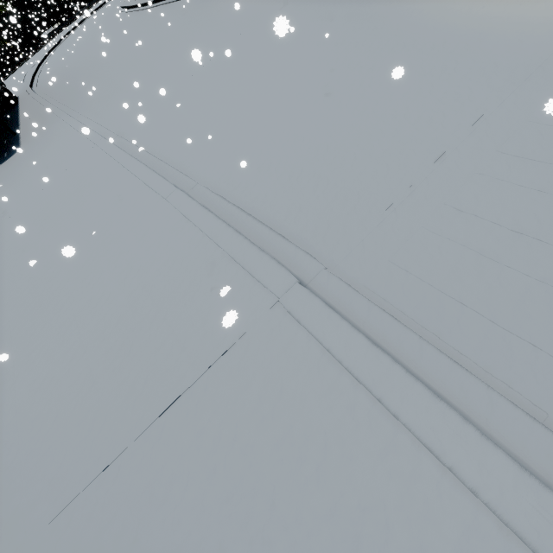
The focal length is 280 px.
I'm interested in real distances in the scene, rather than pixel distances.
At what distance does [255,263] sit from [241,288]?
1.24ft

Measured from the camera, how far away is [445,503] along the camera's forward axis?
198cm

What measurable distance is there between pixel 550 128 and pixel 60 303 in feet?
26.0

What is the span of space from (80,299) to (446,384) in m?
5.52

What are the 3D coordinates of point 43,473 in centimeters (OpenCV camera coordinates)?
(-279, 236, 332)

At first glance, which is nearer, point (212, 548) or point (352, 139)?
point (212, 548)

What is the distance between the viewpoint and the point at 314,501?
7.39ft

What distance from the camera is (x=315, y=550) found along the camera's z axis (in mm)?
2104

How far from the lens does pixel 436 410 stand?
7.34 feet

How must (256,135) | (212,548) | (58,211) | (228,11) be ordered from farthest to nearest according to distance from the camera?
(228,11), (58,211), (256,135), (212,548)

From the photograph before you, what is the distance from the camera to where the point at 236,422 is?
2.81 m

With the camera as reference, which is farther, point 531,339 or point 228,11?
point 228,11

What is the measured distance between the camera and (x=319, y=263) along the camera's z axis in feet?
11.9

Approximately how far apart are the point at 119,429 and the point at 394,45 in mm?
8364

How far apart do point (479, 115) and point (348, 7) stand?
6420 millimetres

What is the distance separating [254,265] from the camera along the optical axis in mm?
3717

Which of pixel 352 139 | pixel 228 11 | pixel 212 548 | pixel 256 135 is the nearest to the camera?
pixel 212 548

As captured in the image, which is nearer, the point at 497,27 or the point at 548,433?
the point at 548,433

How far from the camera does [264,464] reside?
99.3 inches

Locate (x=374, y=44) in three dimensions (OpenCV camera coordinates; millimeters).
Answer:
(2182, -5162, 6152)

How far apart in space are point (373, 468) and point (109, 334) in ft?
12.6

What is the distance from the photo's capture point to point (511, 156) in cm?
351

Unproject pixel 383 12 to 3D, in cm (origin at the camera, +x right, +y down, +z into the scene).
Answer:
(262, -649, 679)
